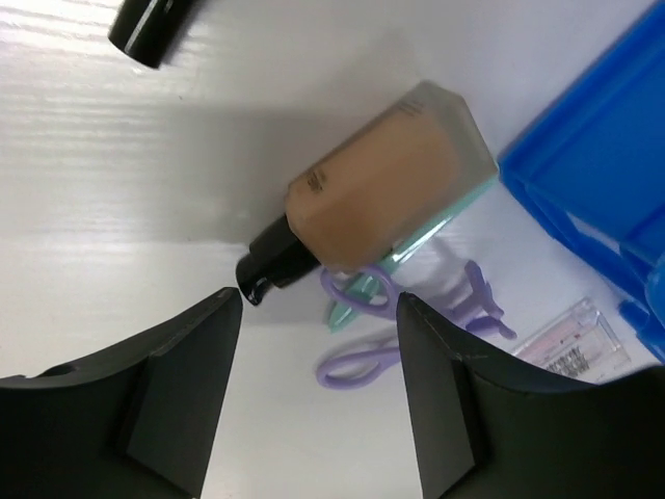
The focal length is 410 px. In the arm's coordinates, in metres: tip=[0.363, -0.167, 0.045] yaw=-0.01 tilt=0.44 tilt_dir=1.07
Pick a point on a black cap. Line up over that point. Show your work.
Black cap: pixel (277, 260)
Going straight down, the gripper lands at: (303, 257)
Offset right in the picture ≈ -0.012 m
Offset up in the picture ≈ 0.013 m
Picture right, in the arm's axes = (cos(yaw), sin(yaw)) = (cos(-0.01), sin(-0.01)) = (1.000, -0.010)
Picture up, in the arm's axes = (-sin(yaw), cos(yaw)) = (0.010, 1.000)
Move = offset right × picture right + offset up × picture up = -0.012 × (1.000, -0.010) + 0.013 × (0.010, 1.000) = (-0.012, 0.013) m
Goal = tip + move = (0.363, -0.167) + (-0.012, 0.013) = (0.351, -0.154) m
Length of the move = √((-0.012)² + 0.013²) = 0.018 m
Lined up to begin with (within 0.02 m)? 0.018 < 0.02, so yes
